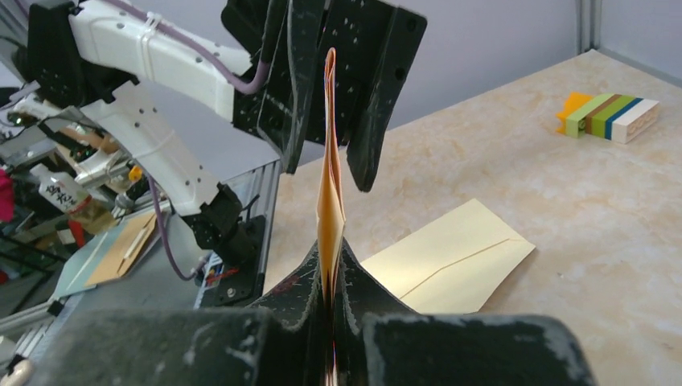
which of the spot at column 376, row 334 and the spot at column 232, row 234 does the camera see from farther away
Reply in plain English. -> The spot at column 232, row 234 lies farther out.
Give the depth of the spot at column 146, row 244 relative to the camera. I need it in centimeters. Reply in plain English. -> 80.0 cm or so.
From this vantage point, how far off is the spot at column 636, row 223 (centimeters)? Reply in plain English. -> About 39.6 cm.
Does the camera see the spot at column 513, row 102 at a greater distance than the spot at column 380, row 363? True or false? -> True.
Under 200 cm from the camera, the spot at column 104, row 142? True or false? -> True.
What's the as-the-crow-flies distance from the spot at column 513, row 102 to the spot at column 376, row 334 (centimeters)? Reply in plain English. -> approx 73.5 cm
